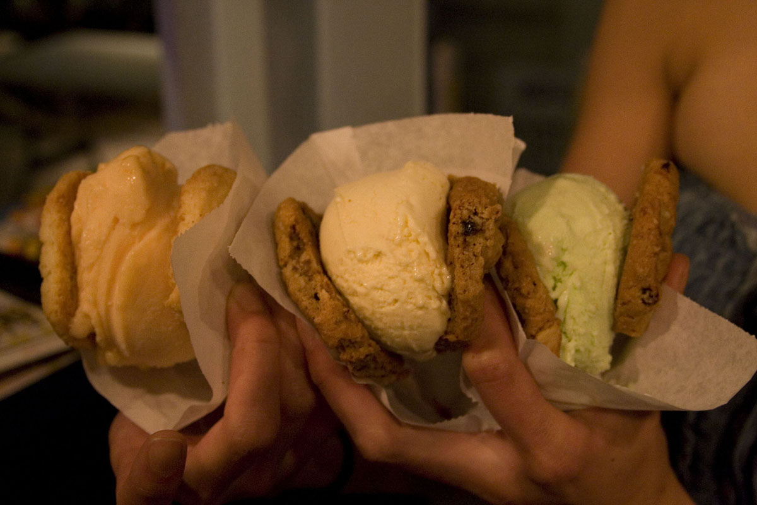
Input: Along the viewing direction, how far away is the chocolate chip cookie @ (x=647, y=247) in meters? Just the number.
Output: 0.216
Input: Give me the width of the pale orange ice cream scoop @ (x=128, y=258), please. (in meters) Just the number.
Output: 0.052
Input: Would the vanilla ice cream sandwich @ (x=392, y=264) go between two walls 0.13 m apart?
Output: Yes
